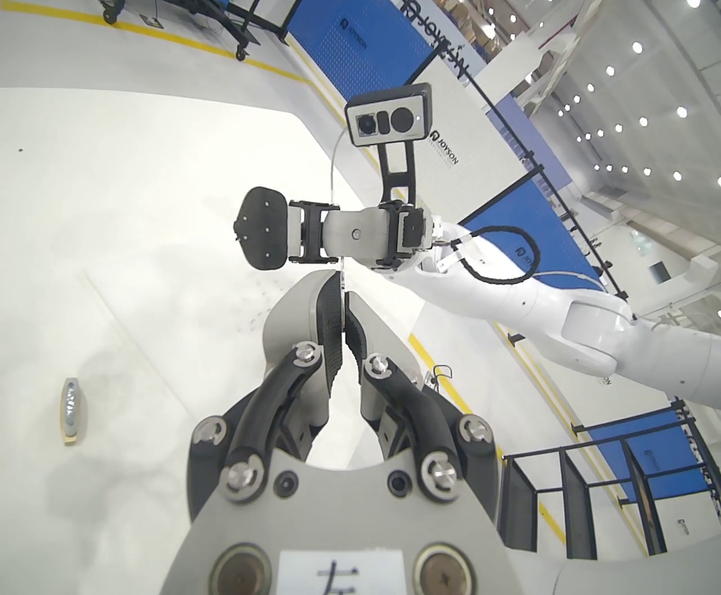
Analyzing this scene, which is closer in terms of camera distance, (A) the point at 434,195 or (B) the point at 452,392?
(B) the point at 452,392

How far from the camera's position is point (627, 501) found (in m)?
3.658

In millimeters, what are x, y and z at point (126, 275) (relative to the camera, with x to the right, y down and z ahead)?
(-227, -23, 263)

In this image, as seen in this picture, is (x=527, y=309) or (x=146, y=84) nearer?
(x=527, y=309)

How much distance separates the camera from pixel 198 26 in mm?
1848

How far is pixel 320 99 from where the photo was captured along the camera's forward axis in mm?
2782

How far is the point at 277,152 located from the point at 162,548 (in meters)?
0.615

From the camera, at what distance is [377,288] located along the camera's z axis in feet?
1.930

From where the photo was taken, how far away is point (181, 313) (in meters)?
0.285

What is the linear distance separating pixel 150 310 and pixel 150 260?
0.060 metres

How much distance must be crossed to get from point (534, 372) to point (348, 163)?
3.532 m

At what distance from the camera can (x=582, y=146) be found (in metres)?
5.060

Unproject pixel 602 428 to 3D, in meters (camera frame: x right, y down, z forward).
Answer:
(3.381, 1.744, 3.364)

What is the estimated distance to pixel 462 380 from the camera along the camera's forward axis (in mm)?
2158

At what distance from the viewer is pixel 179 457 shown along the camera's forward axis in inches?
9.16

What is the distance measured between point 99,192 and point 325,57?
3.541 metres

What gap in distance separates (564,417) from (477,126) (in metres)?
3.912

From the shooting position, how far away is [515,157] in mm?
2486

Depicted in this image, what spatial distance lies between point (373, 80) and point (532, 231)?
7.440 ft

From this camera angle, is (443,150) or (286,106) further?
(443,150)

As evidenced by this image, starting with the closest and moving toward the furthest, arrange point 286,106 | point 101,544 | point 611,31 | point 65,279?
point 101,544 < point 65,279 < point 286,106 < point 611,31

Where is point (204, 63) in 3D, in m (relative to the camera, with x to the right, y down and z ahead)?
(-0.983, -1.576, 1.700)

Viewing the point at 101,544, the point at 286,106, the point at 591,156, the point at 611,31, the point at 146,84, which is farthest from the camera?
the point at 591,156
